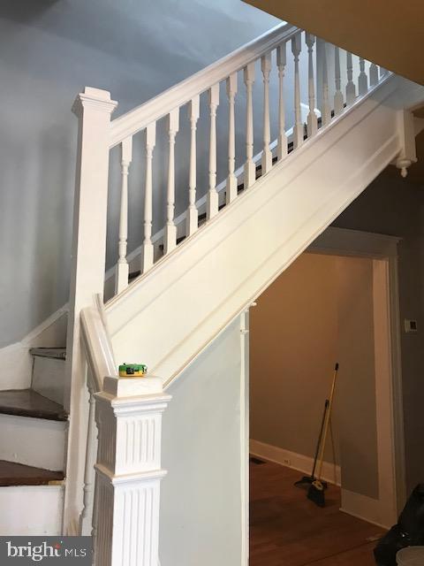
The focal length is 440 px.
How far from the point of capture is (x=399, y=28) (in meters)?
1.60

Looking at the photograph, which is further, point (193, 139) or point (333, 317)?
point (333, 317)

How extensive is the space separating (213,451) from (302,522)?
1.59 metres

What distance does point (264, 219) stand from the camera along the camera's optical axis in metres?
1.84

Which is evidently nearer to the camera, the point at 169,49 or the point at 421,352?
the point at 169,49

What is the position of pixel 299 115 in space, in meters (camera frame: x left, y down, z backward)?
(-0.39, -0.76, -1.98)

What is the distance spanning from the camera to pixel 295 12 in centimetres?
153

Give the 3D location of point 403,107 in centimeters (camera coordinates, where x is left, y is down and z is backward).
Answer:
(-98, -90, -225)

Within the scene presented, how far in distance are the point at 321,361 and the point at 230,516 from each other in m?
2.30

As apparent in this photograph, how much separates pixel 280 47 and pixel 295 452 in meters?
3.65

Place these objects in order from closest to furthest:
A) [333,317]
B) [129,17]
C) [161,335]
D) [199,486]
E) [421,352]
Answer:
[161,335]
[199,486]
[129,17]
[421,352]
[333,317]

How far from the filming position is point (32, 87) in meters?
2.30

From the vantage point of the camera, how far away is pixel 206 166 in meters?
2.82

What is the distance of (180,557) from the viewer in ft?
6.44

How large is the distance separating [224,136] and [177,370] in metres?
1.87

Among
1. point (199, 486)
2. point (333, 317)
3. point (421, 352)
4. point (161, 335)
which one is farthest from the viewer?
point (333, 317)

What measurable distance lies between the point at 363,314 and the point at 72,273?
8.34 feet

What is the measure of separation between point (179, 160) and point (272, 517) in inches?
104

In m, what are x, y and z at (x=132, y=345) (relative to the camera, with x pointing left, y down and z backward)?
(0.28, 0.22, -1.54)

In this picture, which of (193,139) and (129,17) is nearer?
(193,139)

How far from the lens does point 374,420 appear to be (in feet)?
10.6

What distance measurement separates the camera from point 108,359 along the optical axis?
4.04ft

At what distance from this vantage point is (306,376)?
14.1 ft
